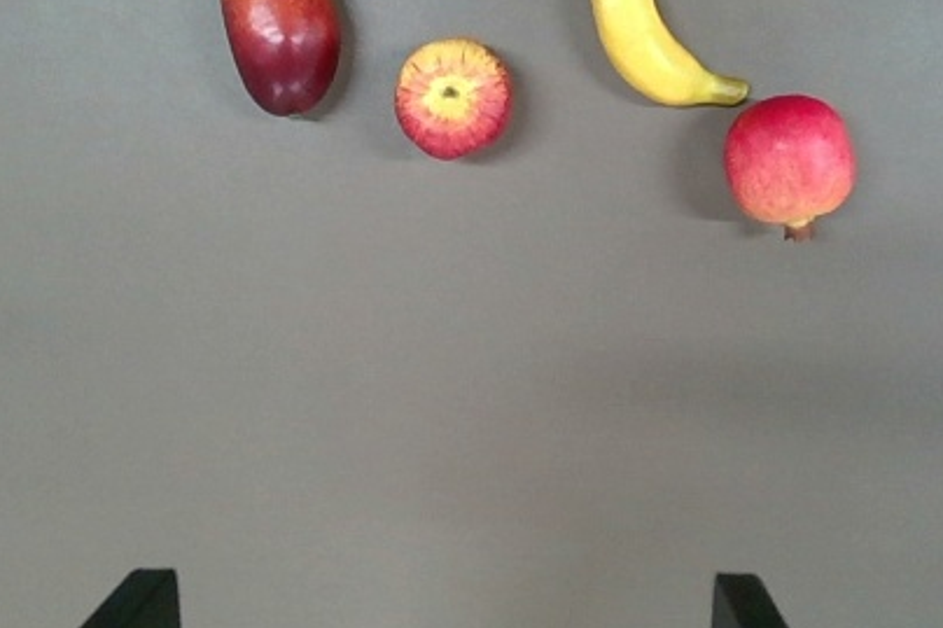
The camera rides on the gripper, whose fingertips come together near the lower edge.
Query: Specify the displacement of the fingertips to the oblong red-and-yellow fruit at (278, 10), resolved along the gripper's left-right, up-down and forward-back axes.
Result: I'd say 4.7in left, 7.3in up and 14.9in forward.
Query: Which way, and how far, should the hand shift sideways to be centered on the banana?
Result: 3.7in right, approximately.
Query: Report the distance the banana lies ahead of the fingertips along the gripper's heading.
Result: The banana is 15.4in ahead.
Query: Teleop check: in the wrist view, should I jog up or down to line up with the banana, and how far?
Result: Approximately 6.5in up.
